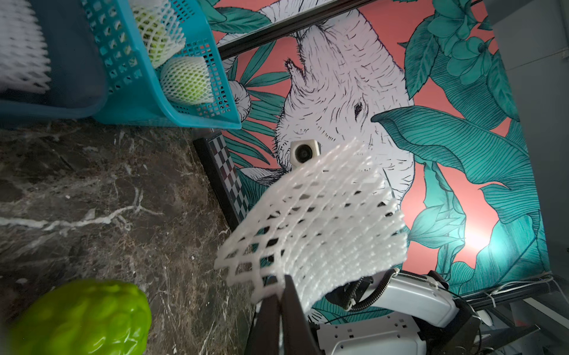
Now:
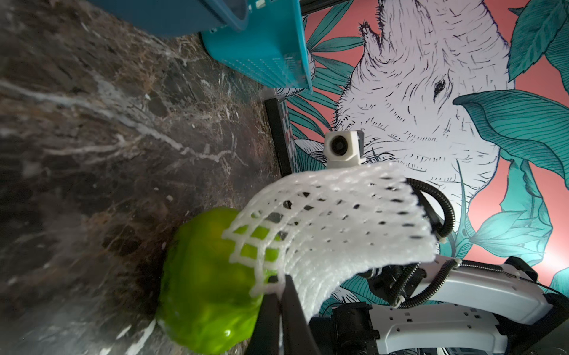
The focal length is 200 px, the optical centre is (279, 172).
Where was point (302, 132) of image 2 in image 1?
[247, 160]
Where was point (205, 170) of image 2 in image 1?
[87, 237]
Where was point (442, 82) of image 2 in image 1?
[359, 104]
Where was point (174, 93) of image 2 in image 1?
[36, 172]
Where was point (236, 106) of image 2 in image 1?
[143, 158]
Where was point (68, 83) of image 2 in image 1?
out of view
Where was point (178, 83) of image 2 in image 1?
[44, 160]
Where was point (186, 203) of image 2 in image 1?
[50, 279]
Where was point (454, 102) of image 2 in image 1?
[372, 120]
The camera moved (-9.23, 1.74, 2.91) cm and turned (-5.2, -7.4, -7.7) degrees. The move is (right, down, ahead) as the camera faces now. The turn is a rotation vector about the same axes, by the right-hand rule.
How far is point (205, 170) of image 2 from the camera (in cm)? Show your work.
In image 1: (87, 237)
Lens distortion: small
Without the rotation = (87, 237) rotated by (5.2, 7.4, 7.7) degrees = (129, 191)
Disparity in x = 129 - 205 = -76 px
Pixels from centre = 129 - 279 = -150 px
Depth = (focal length × move right - pixels from centre × move ahead) / disparity = (200 × (-9.23) - (-150) × 2.91) / (-76) = (-1846 - (-436.5)) / (-76) = -1409.5 / (-76) = 18.5 cm
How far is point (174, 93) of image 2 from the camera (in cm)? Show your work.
In image 1: (36, 172)
Lens distortion: small
Without the rotation = (36, 172) rotated by (5.2, 7.4, 7.7) degrees = (92, 128)
Disparity in x = 92 - 174 = -82 px
Pixels from centre = 92 - 279 = -187 px
Depth = (focal length × move right - pixels from centre × move ahead) / disparity = (200 × (-9.23) - (-187) × 2.91) / (-82) = (-1846 - (-544.17)) / (-82) = -1301.83 / (-82) = 15.9 cm
